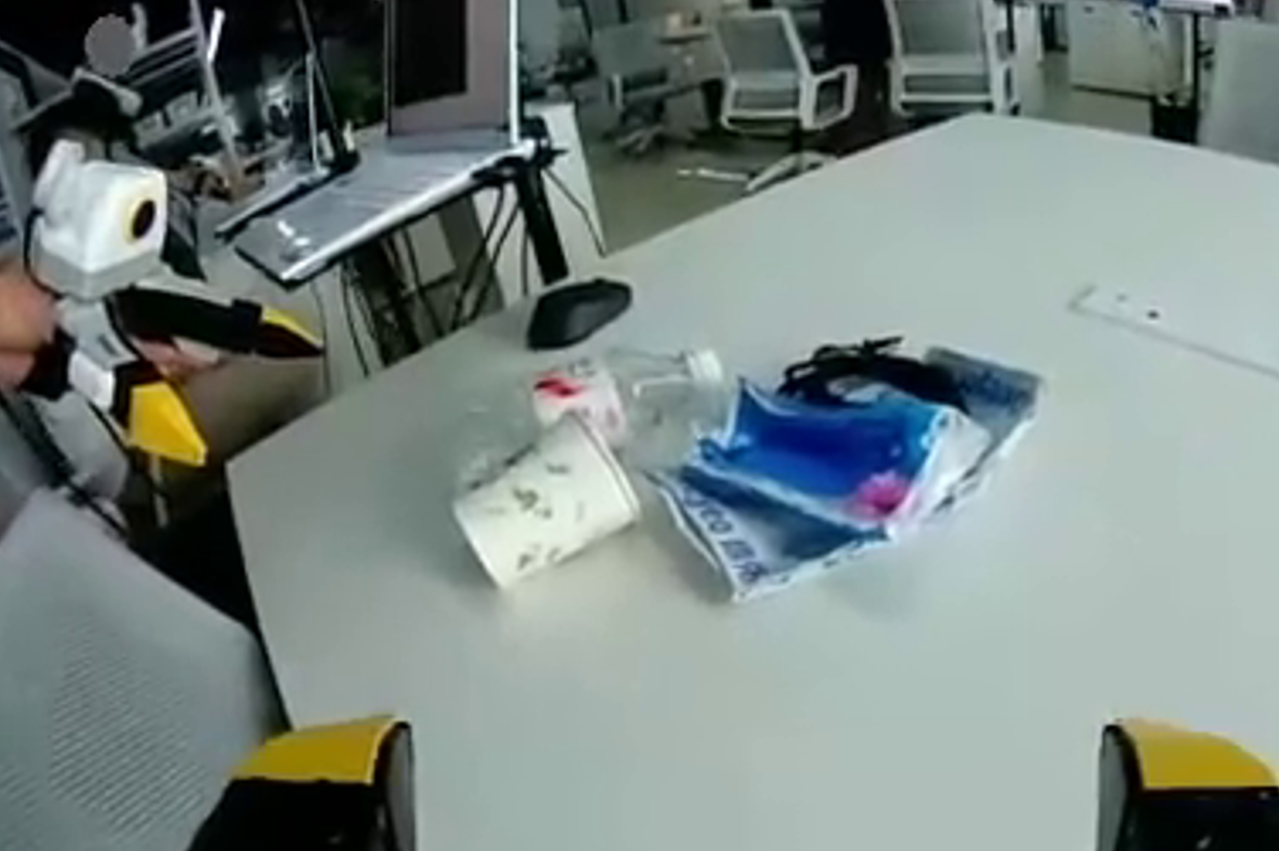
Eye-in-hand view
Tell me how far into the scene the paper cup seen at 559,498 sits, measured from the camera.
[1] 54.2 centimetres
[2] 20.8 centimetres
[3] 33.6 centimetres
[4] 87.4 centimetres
[3]

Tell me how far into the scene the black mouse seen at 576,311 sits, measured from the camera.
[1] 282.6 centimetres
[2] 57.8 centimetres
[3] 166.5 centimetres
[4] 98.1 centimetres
[2]

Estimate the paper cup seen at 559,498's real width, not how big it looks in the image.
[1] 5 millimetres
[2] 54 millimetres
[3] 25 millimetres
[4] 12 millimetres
[2]

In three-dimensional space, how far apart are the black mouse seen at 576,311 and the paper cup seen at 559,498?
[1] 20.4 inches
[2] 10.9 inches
[2]

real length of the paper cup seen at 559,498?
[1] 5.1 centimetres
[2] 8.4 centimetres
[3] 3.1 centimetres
[2]

